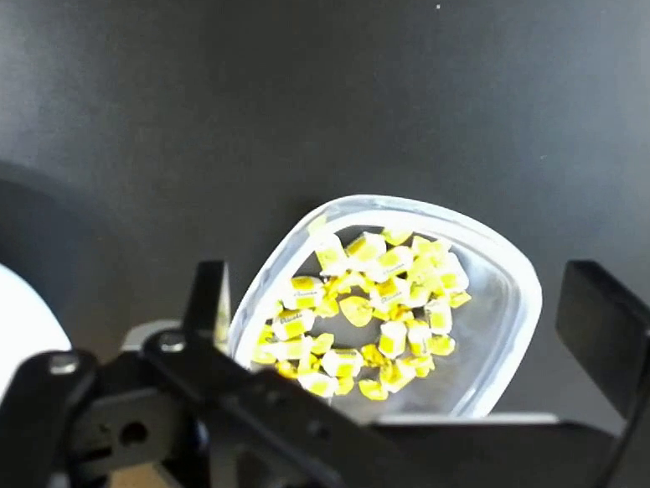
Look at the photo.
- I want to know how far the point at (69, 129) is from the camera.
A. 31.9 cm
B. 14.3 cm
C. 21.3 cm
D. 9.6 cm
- A
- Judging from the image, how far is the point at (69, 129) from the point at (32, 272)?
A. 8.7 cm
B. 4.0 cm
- A
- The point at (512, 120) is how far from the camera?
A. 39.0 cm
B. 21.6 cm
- A
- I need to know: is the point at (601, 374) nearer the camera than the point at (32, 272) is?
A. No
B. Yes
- B
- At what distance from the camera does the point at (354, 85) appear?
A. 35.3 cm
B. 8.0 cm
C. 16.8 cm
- A
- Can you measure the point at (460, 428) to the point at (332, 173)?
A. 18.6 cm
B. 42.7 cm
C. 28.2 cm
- C
